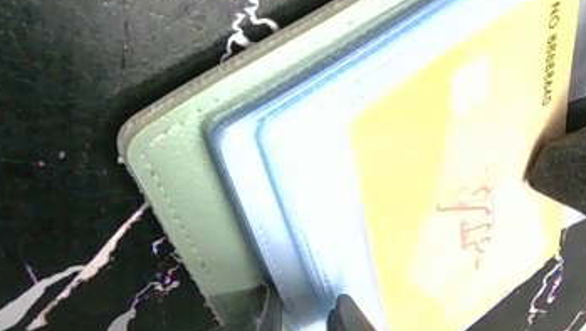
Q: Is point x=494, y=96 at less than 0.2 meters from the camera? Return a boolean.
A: true
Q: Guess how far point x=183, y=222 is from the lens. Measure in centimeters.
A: 12.2 centimeters
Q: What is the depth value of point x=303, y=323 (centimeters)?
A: 14.9 centimeters
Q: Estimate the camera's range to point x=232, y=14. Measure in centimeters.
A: 10.8 centimeters
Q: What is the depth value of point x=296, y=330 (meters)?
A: 0.150 meters
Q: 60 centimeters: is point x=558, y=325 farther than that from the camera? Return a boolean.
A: false
